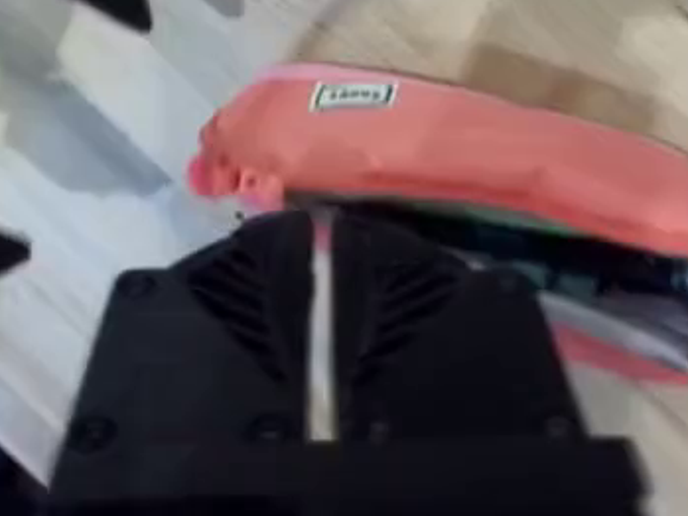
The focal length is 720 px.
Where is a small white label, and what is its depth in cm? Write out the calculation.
Position in the image: (336, 95)
Edge pixels: (314, 97), (395, 97)
Span in pixels = 395 - 314 = 81 px
Physical span ≈ 3.5 cm
Distance from the camera = focal length × physical span / span in pixels = 720 × 3.5 / 81 = 31.1 cm
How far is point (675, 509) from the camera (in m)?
0.380
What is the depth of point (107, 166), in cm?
38.7
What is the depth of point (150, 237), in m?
0.394
